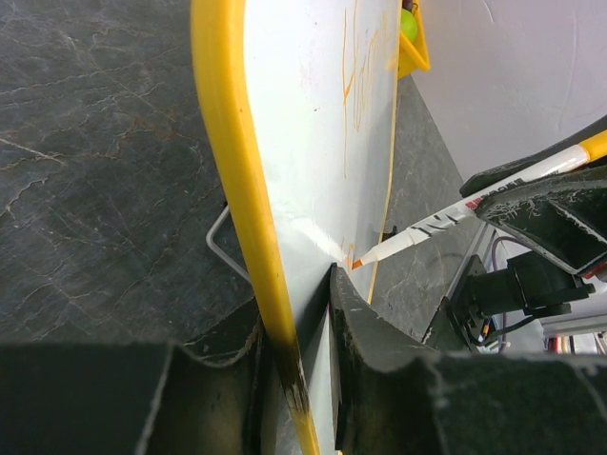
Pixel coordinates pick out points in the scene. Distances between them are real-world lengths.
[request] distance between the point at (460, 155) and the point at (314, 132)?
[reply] 75.2 centimeters
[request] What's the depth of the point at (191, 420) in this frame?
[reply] 4.5 centimeters
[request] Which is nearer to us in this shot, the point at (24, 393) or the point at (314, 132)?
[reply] The point at (24, 393)
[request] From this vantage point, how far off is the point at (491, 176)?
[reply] 19.2 centimeters
